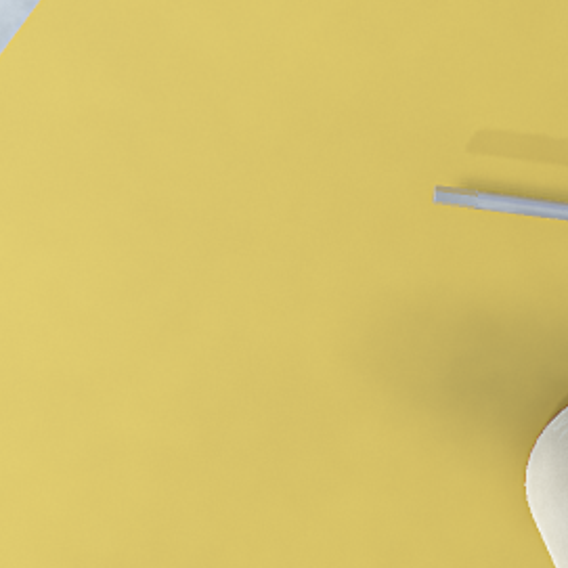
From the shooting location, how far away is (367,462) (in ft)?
0.732

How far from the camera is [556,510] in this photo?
0.193 metres

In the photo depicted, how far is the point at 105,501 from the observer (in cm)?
22.9

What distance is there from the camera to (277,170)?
199 millimetres

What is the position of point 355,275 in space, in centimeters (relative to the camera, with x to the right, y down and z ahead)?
(1.8, -0.2, 20.7)

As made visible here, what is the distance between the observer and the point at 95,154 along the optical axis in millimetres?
199

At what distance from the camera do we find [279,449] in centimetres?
22.3

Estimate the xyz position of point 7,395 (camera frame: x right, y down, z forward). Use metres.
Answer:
(-0.071, 0.028, 0.220)

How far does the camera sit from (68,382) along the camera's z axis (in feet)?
0.715

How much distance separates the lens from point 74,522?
0.758 ft

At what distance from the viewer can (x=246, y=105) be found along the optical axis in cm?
19.4
